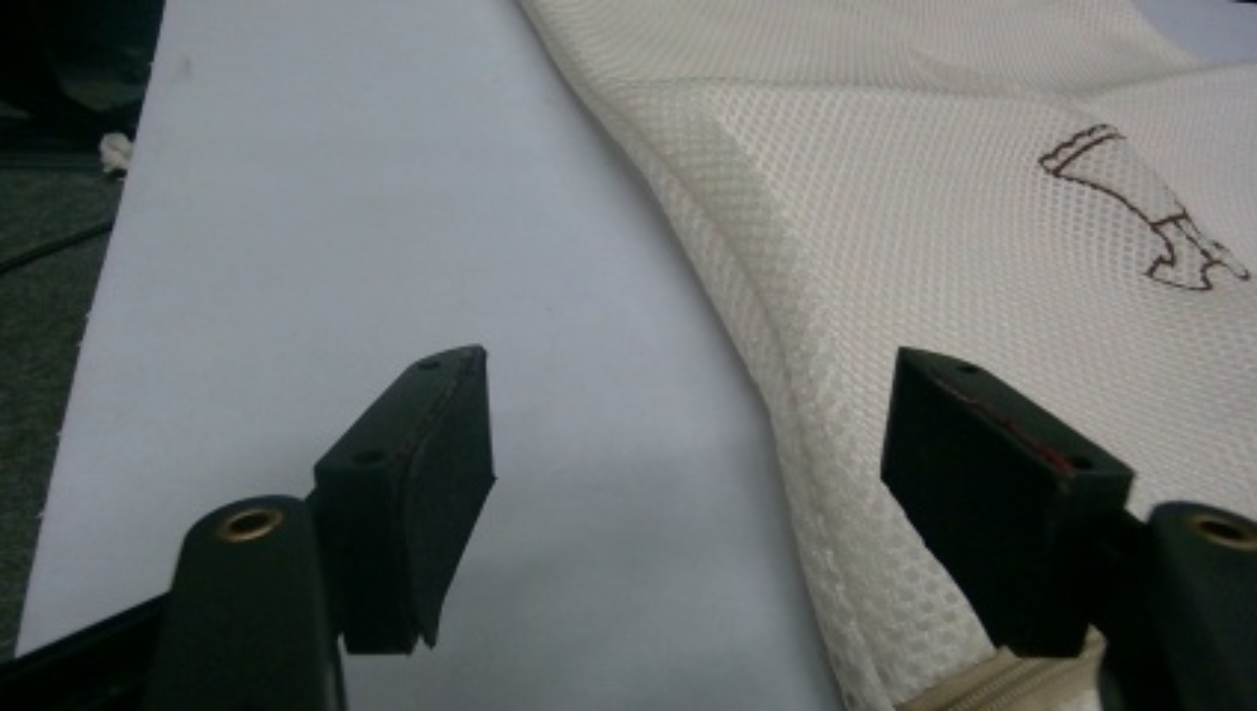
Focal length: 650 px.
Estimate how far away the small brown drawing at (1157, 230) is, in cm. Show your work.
Actual size ≈ 7.1 cm
Edges: (1070, 139), (1211, 287)
Apparent size = √((1211 − 1070)² + (287 − 139)²) = 204 px
Depth = focal length × actual size / apparent size = 650 × 7.1 / 204 = 22.6 cm
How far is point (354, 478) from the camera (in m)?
0.067
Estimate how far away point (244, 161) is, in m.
0.177
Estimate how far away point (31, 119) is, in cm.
103.0
